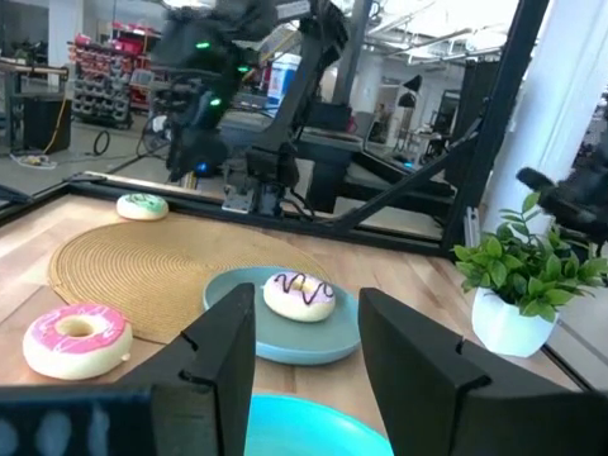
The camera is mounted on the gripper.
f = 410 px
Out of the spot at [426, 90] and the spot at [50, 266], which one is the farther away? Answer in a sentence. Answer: Of the pair the spot at [426, 90] and the spot at [50, 266], the one farther out is the spot at [426, 90].
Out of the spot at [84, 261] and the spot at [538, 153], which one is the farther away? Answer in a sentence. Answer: Of the pair the spot at [84, 261] and the spot at [538, 153], the one farther out is the spot at [538, 153].
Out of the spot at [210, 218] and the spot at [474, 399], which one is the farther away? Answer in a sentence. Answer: Of the pair the spot at [210, 218] and the spot at [474, 399], the one farther out is the spot at [210, 218].
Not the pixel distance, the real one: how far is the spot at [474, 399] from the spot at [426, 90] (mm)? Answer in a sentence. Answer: The distance separating the spot at [474, 399] and the spot at [426, 90] is roughly 4043 mm.
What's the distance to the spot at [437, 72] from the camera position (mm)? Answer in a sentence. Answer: From the lens, the spot at [437, 72] is about 3724 mm away.
